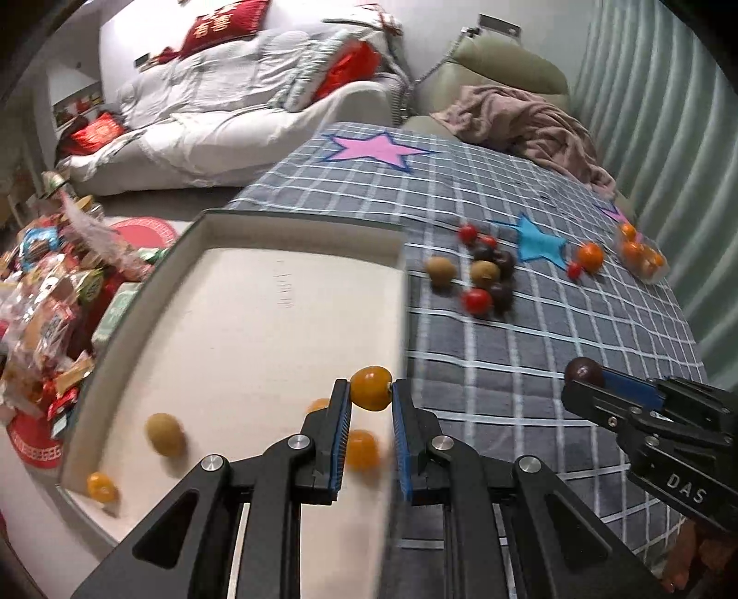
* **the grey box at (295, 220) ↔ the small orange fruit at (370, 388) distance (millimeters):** 195
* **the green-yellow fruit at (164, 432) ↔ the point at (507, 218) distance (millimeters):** 433
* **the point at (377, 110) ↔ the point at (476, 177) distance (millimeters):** 597
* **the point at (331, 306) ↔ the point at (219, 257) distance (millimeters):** 131
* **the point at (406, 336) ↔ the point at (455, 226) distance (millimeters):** 166
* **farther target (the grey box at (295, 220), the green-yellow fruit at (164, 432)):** grey box
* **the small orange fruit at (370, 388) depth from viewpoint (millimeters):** 116
